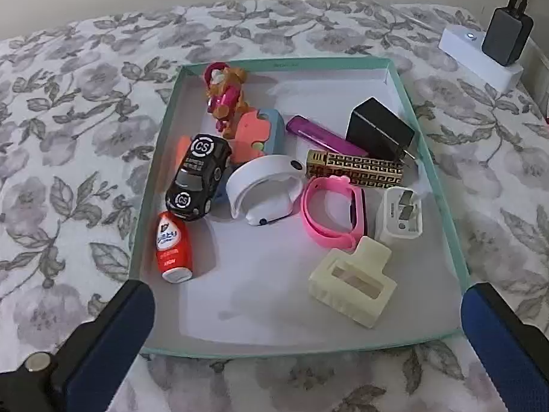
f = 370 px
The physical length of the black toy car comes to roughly 68 mm.
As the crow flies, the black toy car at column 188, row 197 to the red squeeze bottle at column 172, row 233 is 30 mm.
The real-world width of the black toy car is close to 33 mm.
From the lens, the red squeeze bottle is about 260 mm away.
